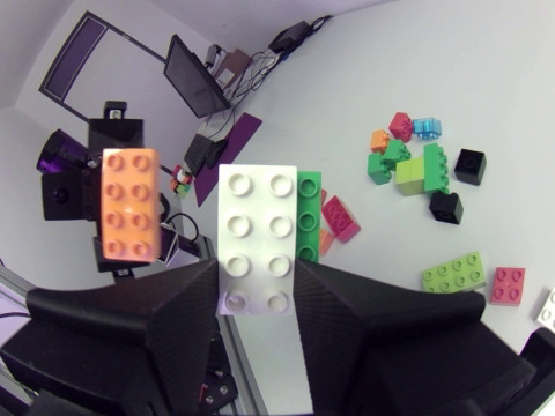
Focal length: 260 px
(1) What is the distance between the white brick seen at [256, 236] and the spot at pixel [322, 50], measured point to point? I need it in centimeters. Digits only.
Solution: 82.7
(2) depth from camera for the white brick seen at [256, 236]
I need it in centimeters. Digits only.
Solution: 10.8
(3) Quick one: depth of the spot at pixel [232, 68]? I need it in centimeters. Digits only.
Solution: 207.2
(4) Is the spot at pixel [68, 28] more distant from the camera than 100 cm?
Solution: Yes.
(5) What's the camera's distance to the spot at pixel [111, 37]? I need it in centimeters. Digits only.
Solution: 185.0
